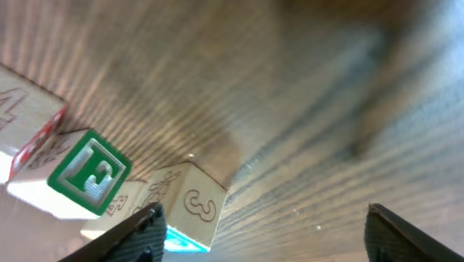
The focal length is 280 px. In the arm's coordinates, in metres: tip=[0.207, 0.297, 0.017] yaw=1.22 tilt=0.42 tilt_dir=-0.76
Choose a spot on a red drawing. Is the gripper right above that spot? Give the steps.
Red drawing: at (193, 207)
Going straight down, the gripper lands at: (275, 155)
Error right in the image ≈ -0.034 m
Error up in the image ≈ -0.026 m
Image right, in the arm's axes = (cos(yaw), sin(yaw)) = (cos(1.22), sin(1.22)) = (0.344, 0.939)
Image up, in the arm's axes = (-sin(yaw), cos(yaw)) = (-0.939, 0.344)
Move = error right × image right + error up × image up = -0.034 × (0.344, 0.939) + (-0.026) × (-0.939, 0.344) = (0.013, -0.041) m
Target = tip + move = (0.207, 0.297) + (0.013, -0.041) = (0.220, 0.256) m
Distance to move = √(0.013² + (-0.041)²) = 0.043 m
Lined up (within 0.02 m)? 0.043 ≥ 0.02, so no
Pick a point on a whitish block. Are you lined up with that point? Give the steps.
Whitish block: at (69, 180)
Going straight down, the gripper lands at: (275, 155)
Error right in the image ≈ -0.082 m
Error up in the image ≈ -0.008 m
Image right, in the arm's axes = (cos(yaw), sin(yaw)) = (cos(1.22), sin(1.22)) = (0.344, 0.939)
Image up, in the arm's axes = (-sin(yaw), cos(yaw)) = (-0.939, 0.344)
Move = error right × image right + error up × image up = -0.082 × (0.344, 0.939) + (-0.008) × (-0.939, 0.344) = (-0.021, -0.080) m
Target = tip + move = (0.207, 0.297) + (-0.021, -0.080) = (0.186, 0.217) m
Distance to move = √((-0.021)² + (-0.080)²) = 0.083 m
Lined up (within 0.02 m)? 0.083 ≥ 0.02, so no
